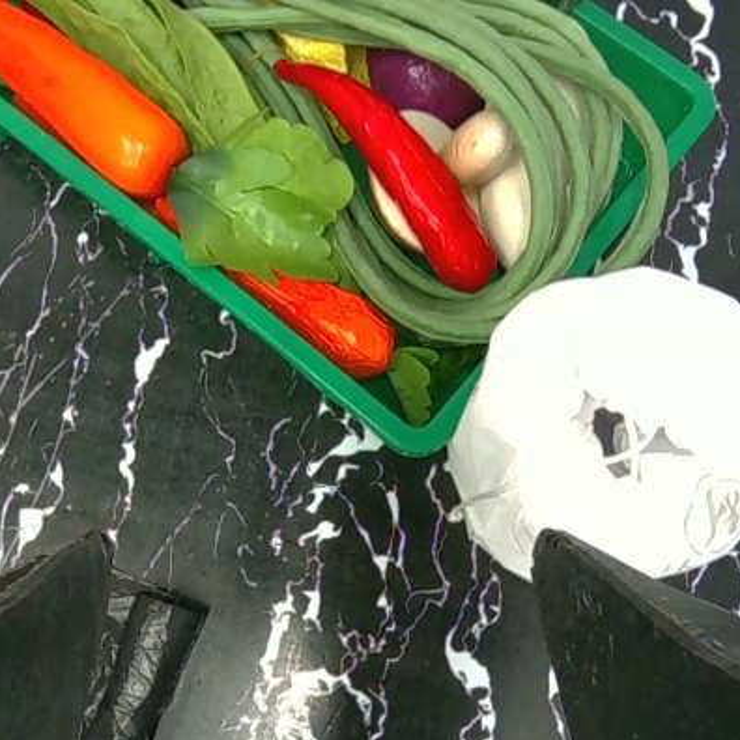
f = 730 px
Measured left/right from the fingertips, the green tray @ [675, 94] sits 178 mm right.
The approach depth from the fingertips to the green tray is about 298 mm.
